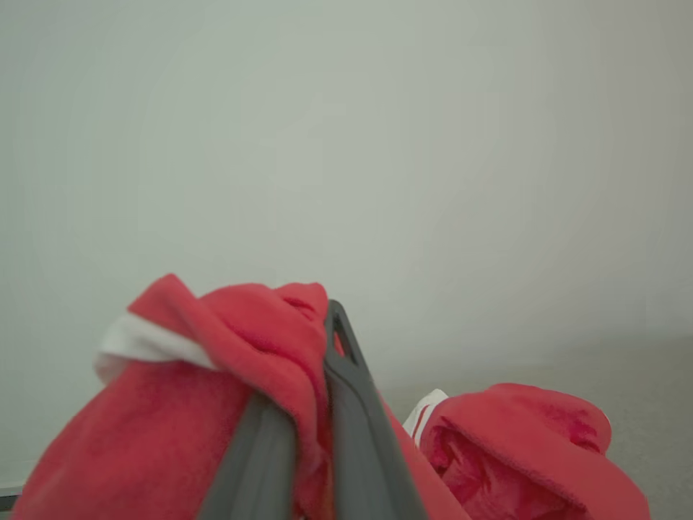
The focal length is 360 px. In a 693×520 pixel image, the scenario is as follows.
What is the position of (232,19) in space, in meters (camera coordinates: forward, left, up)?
(0.530, 0.170, 0.356)

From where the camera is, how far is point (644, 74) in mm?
673

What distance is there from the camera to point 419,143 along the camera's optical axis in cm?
62.4

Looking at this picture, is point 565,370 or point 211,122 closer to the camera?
point 565,370

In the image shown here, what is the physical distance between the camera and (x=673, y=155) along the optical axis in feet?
2.371

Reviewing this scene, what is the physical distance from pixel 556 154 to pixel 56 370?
99.1cm

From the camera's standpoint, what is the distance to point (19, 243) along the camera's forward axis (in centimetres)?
52.5

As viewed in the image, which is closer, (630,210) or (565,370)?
(565,370)

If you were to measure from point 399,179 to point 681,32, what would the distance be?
1.963ft

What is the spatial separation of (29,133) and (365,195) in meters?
0.533

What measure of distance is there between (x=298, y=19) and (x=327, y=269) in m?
0.391

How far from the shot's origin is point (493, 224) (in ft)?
2.241

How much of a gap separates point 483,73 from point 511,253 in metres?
0.322

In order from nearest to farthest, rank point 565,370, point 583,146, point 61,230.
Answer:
point 565,370
point 61,230
point 583,146

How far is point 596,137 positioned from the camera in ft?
2.245

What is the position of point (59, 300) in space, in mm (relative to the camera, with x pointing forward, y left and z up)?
(555, 488, -66)

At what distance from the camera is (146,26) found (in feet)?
1.667

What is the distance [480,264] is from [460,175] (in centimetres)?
17.4

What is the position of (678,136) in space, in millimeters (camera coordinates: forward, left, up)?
(716, -651, 243)

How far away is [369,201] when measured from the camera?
628 mm

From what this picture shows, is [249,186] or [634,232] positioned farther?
[634,232]

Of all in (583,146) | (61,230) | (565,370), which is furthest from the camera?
(583,146)

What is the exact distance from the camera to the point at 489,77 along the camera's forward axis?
0.622m
